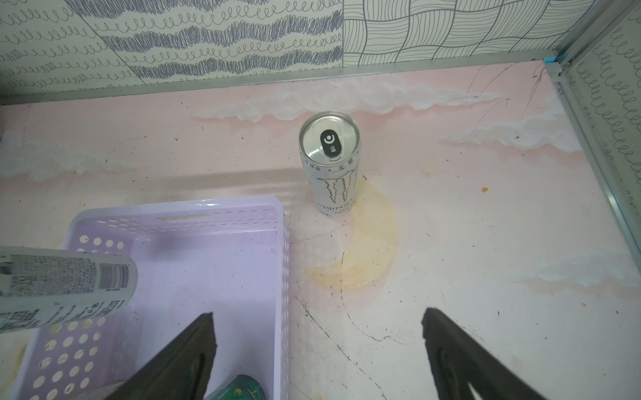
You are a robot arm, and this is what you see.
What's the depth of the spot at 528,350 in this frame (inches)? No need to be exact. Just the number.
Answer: 10
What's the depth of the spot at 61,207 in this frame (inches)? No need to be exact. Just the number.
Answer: 15
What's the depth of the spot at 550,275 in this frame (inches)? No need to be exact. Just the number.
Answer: 11
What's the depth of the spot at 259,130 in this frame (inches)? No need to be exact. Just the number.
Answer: 15
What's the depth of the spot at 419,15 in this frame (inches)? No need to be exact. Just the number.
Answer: 14
